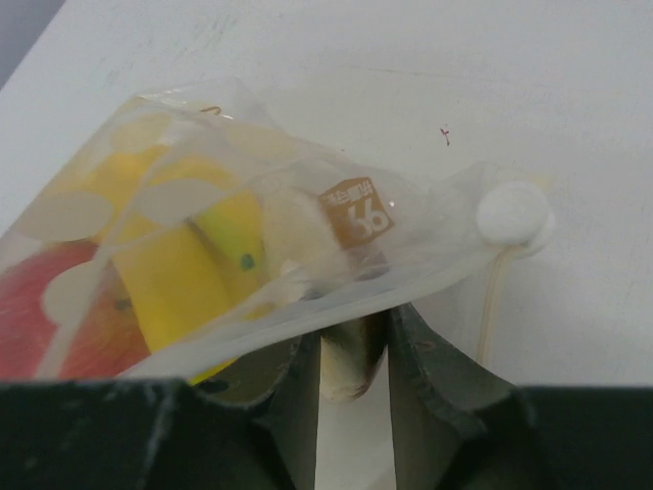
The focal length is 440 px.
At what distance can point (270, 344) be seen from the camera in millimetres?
100

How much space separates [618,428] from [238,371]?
2.61 inches

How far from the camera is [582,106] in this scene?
7.93 inches

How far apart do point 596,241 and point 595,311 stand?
0.098ft

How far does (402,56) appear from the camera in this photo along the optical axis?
0.262 m

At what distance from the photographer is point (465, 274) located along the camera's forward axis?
0.596 ft

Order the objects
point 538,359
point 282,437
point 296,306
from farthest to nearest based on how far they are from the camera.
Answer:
point 538,359
point 296,306
point 282,437

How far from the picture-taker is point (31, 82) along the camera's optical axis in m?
0.463

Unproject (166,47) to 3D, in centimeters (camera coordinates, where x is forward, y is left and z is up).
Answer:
(38.0, 13.3, 16.4)

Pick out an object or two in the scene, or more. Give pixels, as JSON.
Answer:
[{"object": "small brown label", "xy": [356, 216]}]

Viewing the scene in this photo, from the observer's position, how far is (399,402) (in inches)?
4.17

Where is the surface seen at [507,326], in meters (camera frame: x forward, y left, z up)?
(0.178, -0.074, -0.033)

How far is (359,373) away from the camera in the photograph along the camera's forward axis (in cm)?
12.8

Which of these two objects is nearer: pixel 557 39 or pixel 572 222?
pixel 572 222

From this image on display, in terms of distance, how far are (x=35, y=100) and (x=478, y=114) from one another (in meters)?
0.421

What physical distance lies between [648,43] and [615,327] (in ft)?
0.456

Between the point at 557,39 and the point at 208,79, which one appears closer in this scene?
the point at 557,39

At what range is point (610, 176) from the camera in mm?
184
